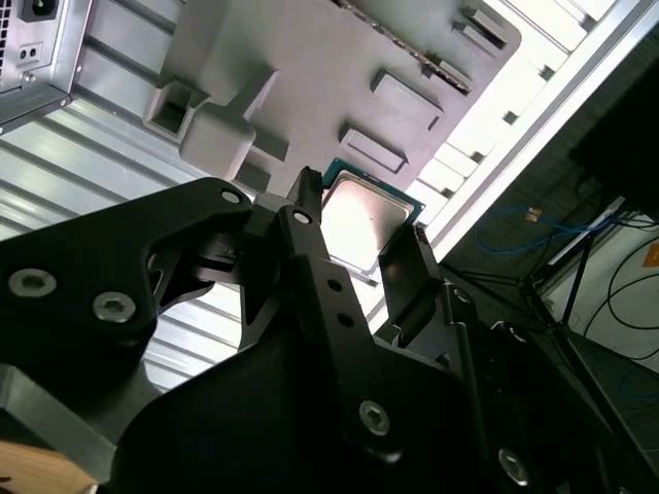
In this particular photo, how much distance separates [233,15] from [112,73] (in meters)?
0.107

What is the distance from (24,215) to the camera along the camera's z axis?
38.5cm

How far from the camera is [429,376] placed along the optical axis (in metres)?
0.086

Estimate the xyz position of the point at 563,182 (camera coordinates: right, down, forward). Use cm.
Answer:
(74.4, -19.6, 127.9)

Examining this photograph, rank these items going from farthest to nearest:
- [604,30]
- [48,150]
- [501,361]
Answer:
1. [48,150]
2. [604,30]
3. [501,361]

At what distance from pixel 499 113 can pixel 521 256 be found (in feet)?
4.065

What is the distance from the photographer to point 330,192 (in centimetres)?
14.0

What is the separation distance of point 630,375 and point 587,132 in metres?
1.178

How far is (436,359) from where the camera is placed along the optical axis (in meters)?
0.100

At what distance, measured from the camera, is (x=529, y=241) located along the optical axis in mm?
1400

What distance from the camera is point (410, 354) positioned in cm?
9.0

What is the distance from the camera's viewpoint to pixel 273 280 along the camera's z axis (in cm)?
10.6

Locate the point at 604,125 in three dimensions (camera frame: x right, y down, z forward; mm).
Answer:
(800, -347, 1167)

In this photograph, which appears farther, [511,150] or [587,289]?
[587,289]

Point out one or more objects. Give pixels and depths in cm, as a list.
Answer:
- grey fixture plate (299, 61): 30.1 cm
- cpu (363, 217): 14.6 cm

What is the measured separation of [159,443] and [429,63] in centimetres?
28.6

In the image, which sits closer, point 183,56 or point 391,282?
point 391,282

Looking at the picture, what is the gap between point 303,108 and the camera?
0.320 metres
